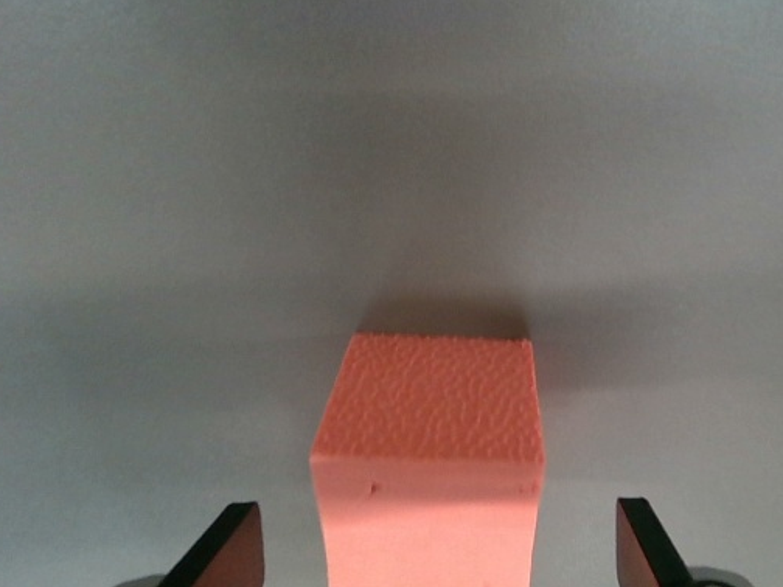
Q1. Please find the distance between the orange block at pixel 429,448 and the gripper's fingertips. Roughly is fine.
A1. About 17mm from the orange block at pixel 429,448.

